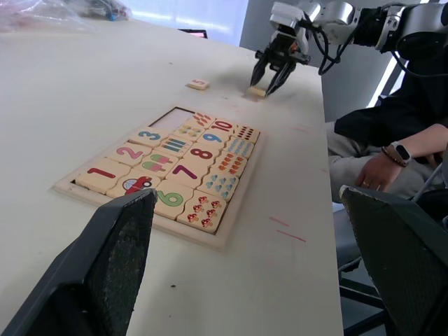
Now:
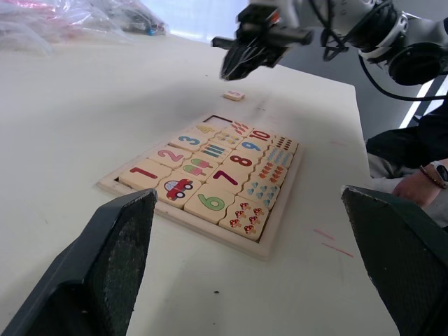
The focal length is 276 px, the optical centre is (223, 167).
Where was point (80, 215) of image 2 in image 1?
[34, 221]
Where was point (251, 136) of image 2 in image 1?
[213, 127]
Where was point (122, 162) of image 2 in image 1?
[79, 163]
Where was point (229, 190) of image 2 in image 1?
[188, 184]
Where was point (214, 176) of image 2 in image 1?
[174, 172]
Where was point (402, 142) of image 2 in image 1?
[367, 122]
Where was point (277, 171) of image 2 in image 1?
[237, 162]
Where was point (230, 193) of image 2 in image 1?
[189, 188]
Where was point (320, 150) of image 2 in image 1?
[282, 137]
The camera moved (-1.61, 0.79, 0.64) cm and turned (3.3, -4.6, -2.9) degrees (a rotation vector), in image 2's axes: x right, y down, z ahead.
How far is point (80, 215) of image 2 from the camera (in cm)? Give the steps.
In image 1: (34, 221)
Lens distortion: small
Without the rotation = (34, 221) rotated by (-3.3, 4.6, 2.9) degrees = (60, 226)
Shift in x = 60 − 80 = -20 px
Pixels from centre = 60 − 223 = -163 px
Depth = (focal length × move right − pixels from centre × move ahead) ÷ shift = (276 × (-1.61) − (-163) × 0.64) ÷ (-20) = (-444.36 − (-104.32)) ÷ (-20) = -340.04 ÷ (-20) = 17.0 cm
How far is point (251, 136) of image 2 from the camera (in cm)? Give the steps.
In image 1: (213, 127)
Lens distortion: small
Without the rotation = (213, 127) rotated by (-3.3, 4.6, 2.9) degrees = (237, 143)
Shift in x = 237 − 251 = -14 px
Pixels from centre = 237 − 223 = 14 px
Depth = (focal length × move right − pixels from centre × move ahead) ÷ shift = (276 × (-1.61) − 14 × 0.64) ÷ (-14) = (-444.36 − 8.96) ÷ (-14) = -453.32 ÷ (-14) = 32.4 cm
